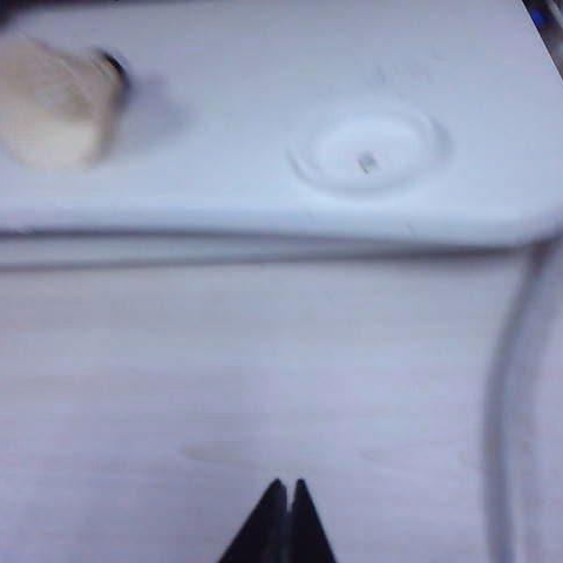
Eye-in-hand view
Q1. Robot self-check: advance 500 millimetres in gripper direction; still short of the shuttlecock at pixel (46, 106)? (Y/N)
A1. N

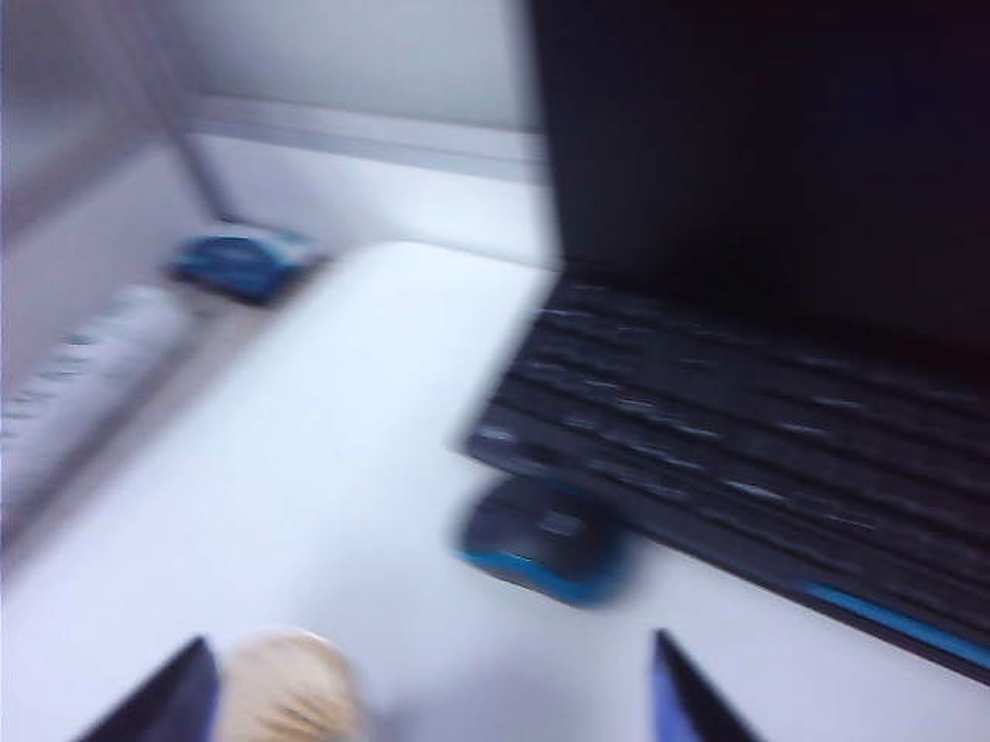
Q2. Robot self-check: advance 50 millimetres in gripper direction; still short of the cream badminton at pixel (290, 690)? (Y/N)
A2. Y

